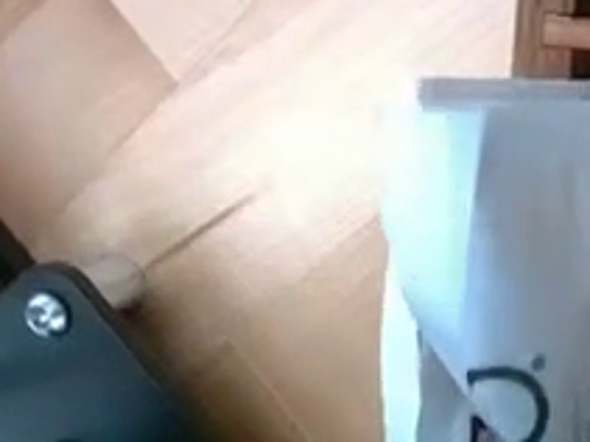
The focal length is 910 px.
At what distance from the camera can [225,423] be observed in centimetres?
21.5

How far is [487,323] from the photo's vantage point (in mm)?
97

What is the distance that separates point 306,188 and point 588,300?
3.84 inches

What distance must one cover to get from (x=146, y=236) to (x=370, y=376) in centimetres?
6.0

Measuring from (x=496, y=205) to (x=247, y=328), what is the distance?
117 millimetres

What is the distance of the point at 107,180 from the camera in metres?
0.214

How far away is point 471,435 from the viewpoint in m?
0.102

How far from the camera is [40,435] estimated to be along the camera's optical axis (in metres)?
0.202

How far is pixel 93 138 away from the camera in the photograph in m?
0.213

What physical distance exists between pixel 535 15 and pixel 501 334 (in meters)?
0.048

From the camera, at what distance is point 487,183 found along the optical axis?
0.097 metres

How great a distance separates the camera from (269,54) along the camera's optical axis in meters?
0.190

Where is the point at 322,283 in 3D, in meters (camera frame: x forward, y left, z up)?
(0.196, -0.007, -0.014)

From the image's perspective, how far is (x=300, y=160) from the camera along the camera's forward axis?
0.630ft

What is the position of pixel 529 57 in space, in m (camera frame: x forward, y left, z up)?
(0.123, -0.032, 0.022)

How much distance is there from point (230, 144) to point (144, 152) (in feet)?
0.071

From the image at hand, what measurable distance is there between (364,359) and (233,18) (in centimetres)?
7.5

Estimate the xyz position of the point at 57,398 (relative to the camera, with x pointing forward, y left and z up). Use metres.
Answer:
(0.199, 0.050, -0.038)
